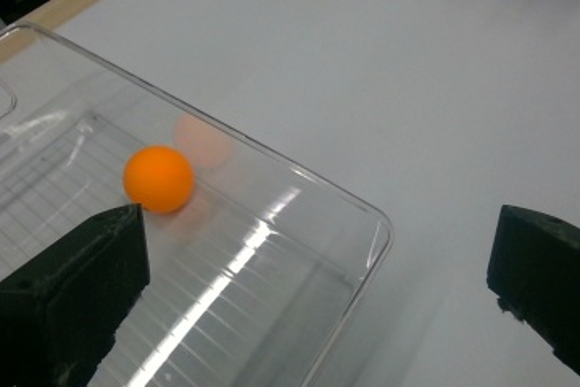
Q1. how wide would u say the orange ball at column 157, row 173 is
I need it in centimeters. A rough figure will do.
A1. 4

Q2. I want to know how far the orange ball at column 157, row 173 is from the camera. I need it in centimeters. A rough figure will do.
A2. 21

